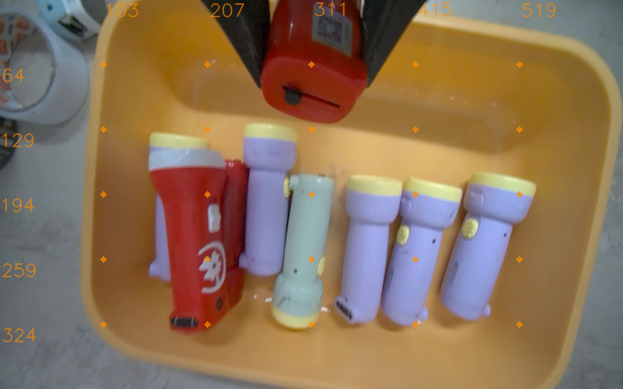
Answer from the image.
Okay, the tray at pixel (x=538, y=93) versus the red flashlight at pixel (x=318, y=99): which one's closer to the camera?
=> The red flashlight.
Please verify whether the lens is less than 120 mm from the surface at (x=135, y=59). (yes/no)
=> No.
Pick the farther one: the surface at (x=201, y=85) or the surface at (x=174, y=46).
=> The surface at (x=201, y=85).
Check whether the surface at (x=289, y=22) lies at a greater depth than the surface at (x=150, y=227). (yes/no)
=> No.
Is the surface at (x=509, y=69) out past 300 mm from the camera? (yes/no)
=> No.
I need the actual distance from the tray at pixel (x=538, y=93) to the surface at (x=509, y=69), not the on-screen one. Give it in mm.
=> 37 mm.
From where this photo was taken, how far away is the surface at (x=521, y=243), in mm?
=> 198 mm.
